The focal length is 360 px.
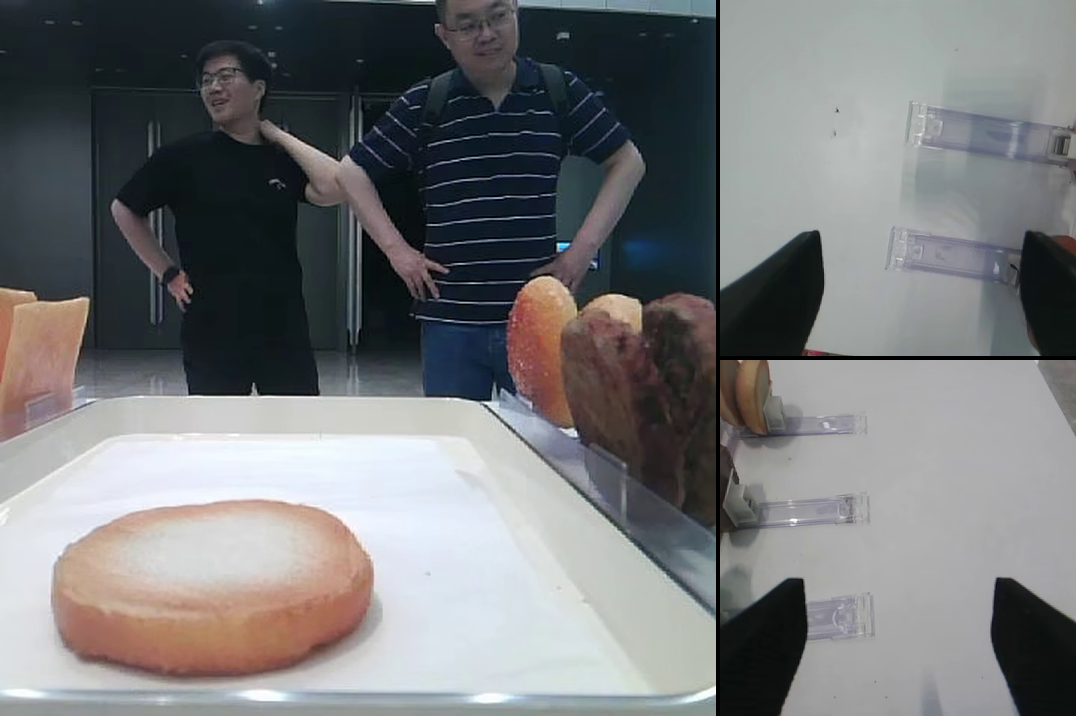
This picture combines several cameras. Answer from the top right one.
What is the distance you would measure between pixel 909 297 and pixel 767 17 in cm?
27.4

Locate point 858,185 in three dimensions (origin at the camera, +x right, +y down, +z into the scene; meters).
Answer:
(-0.035, 0.007, 0.328)

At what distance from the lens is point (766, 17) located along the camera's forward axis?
1.018 ft

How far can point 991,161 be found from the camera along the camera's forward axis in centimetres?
31.8

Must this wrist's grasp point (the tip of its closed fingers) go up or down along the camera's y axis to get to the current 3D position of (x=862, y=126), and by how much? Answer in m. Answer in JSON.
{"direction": "up", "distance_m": 0.068}

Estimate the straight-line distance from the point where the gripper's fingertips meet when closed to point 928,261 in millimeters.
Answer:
220

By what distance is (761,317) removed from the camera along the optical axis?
0.081 metres

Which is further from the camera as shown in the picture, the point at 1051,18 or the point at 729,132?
the point at 729,132

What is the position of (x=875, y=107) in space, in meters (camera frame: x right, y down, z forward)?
(-0.020, -0.062, 0.317)

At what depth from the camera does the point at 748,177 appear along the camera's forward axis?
13.06 inches

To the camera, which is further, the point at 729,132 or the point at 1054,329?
the point at 729,132

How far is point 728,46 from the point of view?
1.036 feet

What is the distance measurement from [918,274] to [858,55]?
20.2 cm

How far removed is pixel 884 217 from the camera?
1.084 feet

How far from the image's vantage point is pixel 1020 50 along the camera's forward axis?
30.2 centimetres

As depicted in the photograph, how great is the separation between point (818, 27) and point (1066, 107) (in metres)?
0.223

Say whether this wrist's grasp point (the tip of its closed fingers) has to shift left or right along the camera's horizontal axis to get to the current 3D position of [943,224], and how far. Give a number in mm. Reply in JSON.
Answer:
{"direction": "right", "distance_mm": 33}

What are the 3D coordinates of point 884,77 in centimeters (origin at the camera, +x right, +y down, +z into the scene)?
(-1.2, -8.7, 31.2)

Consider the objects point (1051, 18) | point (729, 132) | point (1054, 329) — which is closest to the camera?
point (1054, 329)

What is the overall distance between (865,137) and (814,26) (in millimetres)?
103

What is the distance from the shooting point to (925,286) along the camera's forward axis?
0.338 m

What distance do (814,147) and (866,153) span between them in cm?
4.6

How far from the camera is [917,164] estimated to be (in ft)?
1.057

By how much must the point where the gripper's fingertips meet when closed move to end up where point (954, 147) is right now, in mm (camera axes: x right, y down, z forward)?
(41, -49, 196)

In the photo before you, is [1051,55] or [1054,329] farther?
[1051,55]

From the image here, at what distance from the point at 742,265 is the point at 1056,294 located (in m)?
0.314

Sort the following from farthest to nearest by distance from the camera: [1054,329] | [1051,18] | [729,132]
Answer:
[729,132]
[1051,18]
[1054,329]
